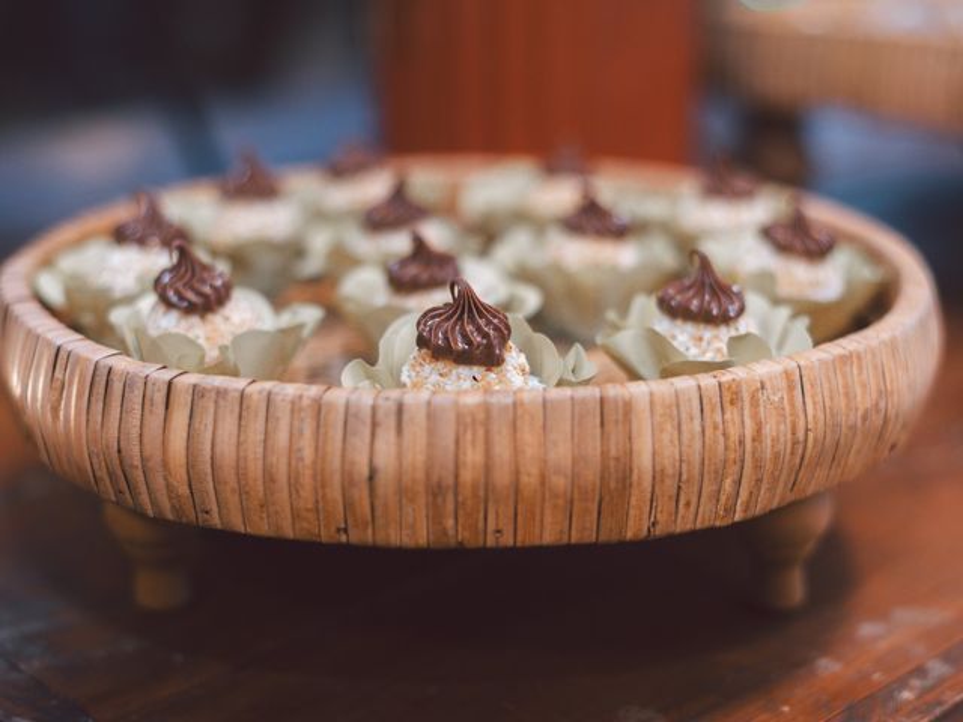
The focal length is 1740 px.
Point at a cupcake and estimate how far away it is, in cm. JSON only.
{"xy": [465, 351], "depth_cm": 46.7}
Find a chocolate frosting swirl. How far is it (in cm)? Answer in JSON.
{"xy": [465, 328], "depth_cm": 47.0}
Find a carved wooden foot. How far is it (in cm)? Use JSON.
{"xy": [787, 549], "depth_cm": 51.0}
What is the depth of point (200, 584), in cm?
54.0
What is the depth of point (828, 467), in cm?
47.5
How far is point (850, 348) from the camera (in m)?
0.473
